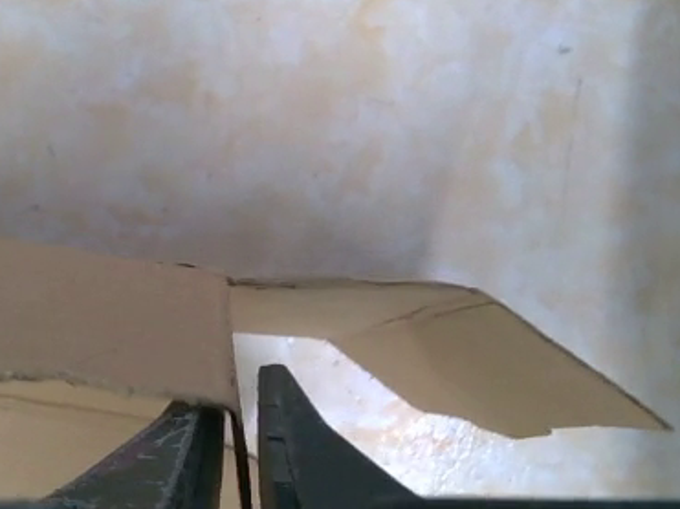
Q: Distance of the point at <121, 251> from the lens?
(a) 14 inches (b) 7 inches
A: a
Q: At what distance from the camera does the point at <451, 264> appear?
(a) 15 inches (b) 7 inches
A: a
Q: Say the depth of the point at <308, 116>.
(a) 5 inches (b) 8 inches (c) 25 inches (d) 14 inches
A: d
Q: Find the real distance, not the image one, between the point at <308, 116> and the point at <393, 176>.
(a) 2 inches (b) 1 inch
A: a
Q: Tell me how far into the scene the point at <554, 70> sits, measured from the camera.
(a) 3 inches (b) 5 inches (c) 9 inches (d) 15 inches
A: d
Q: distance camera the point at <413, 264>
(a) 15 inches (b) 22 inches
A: a
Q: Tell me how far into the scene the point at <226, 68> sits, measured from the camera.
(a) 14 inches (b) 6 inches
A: a
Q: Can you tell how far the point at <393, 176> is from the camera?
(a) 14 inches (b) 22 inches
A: a
